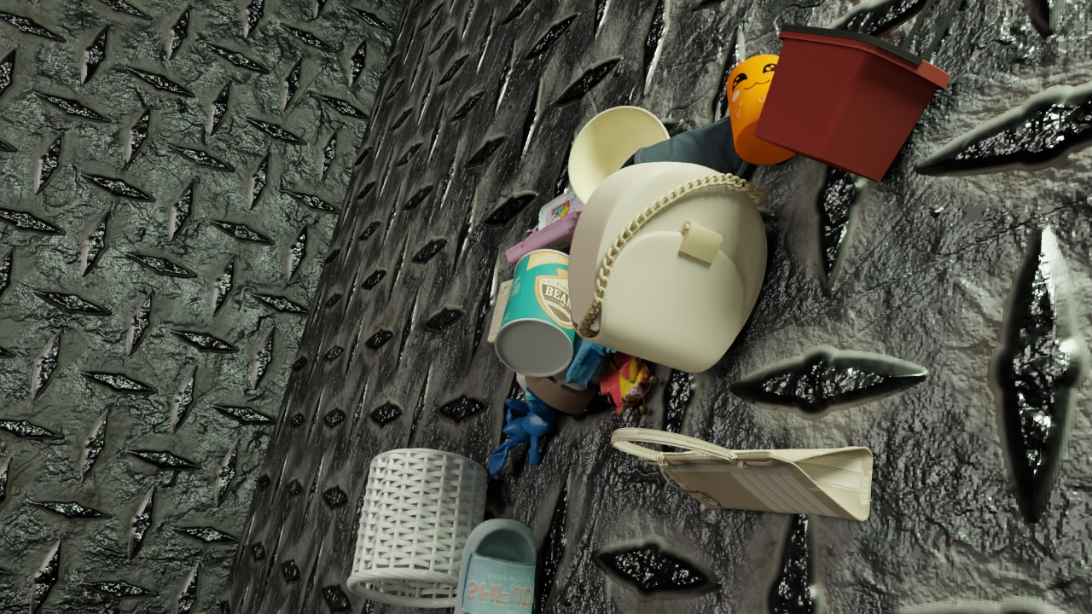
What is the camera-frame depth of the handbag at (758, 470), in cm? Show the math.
Opposite edges: (610, 442), (874, 463)
Actual span across the line of sight ≈ 23.2 cm
Span in pixels = √((874 - 610)² + (463 - 442)²) = 265 px
Focal length ≈ 780 px
Distance = focal length × actual span / span in pixels = 780 × 23.2 / 265 = 68.3 cm
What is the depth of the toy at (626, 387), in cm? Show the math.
Opposite edges: (648, 365), (615, 413)
Actual span across the line of sight ≈ 7.2 cm
Span in pixels = √((648 - 615)² + (413 - 365)²) = 58 px
Distance = focal length × actual span / span in pixels = 780 × 7.2 / 58 = 96.8 cm
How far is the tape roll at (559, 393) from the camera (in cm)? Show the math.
Opposite edges: (522, 382), (594, 397)
Actual span across the line of sight ≈ 9.8 cm
Span in pixels = √((594 - 522)² + (397 - 382)²) = 74 px
Distance = focal length × actual span / span in pixels = 780 × 9.8 / 74 = 103.3 cm
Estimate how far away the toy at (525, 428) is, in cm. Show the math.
Opposite edges: (525, 388), (501, 470)
Actual span across the line of sight ≈ 12.4 cm
Span in pixels = √((525 - 501)² + (470 - 388)²) = 85 px
Distance = focal length × actual span / span in pixels = 780 × 12.4 / 85 = 113.8 cm
